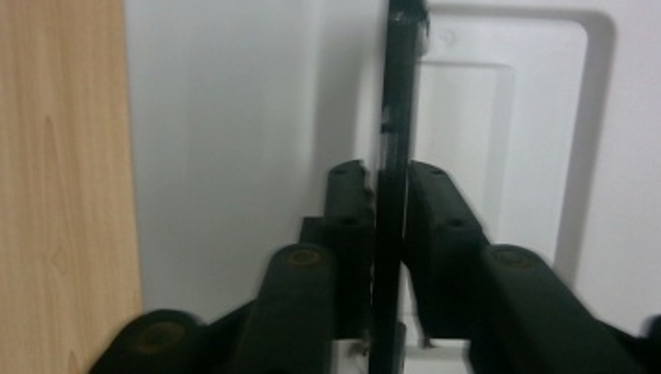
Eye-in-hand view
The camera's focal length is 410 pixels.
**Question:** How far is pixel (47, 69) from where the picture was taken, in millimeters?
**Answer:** 273 mm

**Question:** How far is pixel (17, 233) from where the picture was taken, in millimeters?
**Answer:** 299 mm

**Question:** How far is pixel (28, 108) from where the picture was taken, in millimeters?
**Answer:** 279 mm

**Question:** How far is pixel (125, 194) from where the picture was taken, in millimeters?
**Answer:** 286 mm

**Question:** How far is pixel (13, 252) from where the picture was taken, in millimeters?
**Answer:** 302 mm

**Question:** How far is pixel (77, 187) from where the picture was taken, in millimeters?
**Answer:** 287 mm

